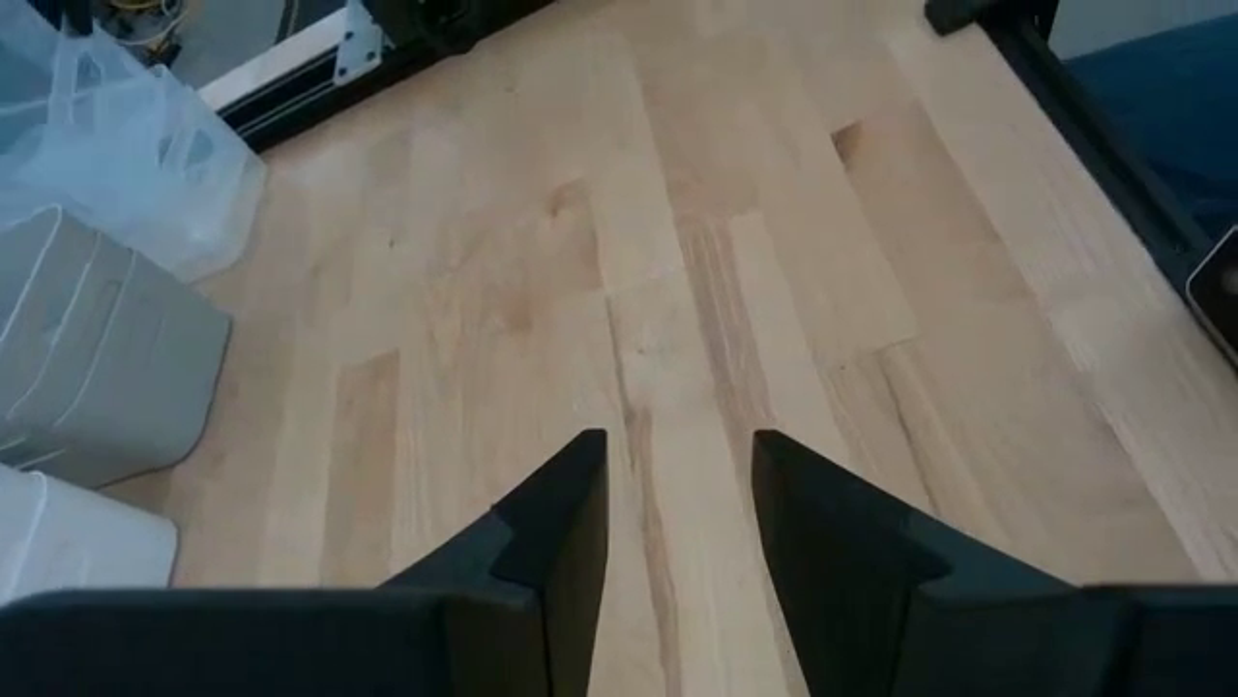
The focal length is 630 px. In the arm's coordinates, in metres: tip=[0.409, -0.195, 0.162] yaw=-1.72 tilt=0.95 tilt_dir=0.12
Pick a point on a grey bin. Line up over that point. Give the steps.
Grey bin: pixel (113, 339)
Going straight down, the gripper lands at: (802, 616)
Offset right in the image: about -0.386 m
Offset up in the image: about 0.169 m
Image right, in the arm's axes = (cos(yaw), sin(yaw)) = (cos(-1.72), sin(-1.72)) = (-0.149, -0.989)
Image up, in the arm's axes = (-sin(yaw), cos(yaw)) = (0.989, -0.149)
Move = offset right * image right + offset up * image up = -0.386 * (-0.149, -0.989) + 0.169 * (0.989, -0.149) = (0.225, 0.357) m
New position = tip + move = (0.409, -0.195) + (0.225, 0.357) = (0.634, 0.162) m
Length of the move = sqrt(0.225^2 + 0.357^2) = 0.422 m
Lined up before moving (within 0.02 m)? 0.422 >= 0.02, so no
